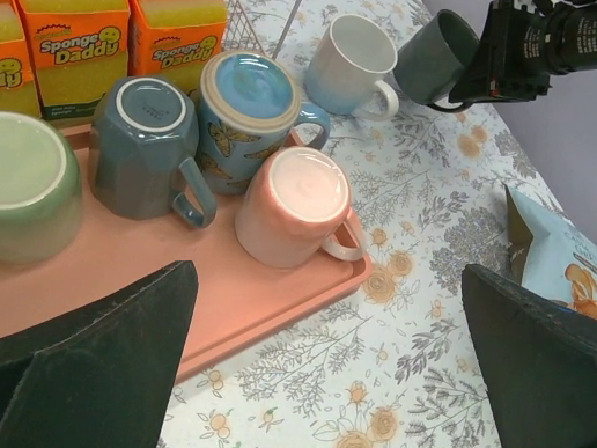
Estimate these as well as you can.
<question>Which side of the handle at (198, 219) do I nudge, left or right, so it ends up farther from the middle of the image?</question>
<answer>Right</answer>
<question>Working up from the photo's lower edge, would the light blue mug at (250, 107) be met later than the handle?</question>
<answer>Yes</answer>
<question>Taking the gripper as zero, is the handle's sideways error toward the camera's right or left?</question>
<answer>Left</answer>
